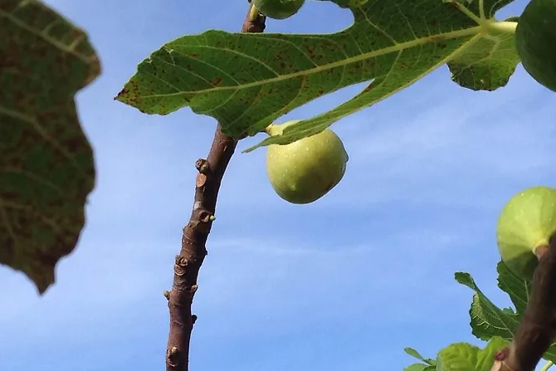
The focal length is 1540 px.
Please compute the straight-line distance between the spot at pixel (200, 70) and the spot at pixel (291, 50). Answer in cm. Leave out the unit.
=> 2.4
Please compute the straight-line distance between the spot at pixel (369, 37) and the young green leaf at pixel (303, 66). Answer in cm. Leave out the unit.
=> 2.0
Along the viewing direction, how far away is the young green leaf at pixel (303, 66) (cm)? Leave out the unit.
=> 39.5
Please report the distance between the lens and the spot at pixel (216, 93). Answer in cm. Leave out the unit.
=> 39.1
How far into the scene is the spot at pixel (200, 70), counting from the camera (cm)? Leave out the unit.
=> 38.4
